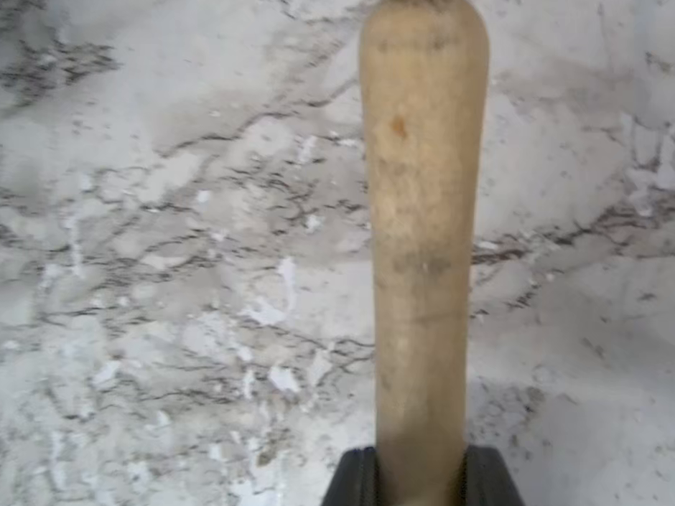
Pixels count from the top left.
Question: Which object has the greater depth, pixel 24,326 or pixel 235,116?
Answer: Pixel 24,326.

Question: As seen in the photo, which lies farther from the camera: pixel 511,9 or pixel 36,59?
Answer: Pixel 36,59.

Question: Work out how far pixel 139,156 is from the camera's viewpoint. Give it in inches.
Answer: 8 inches.

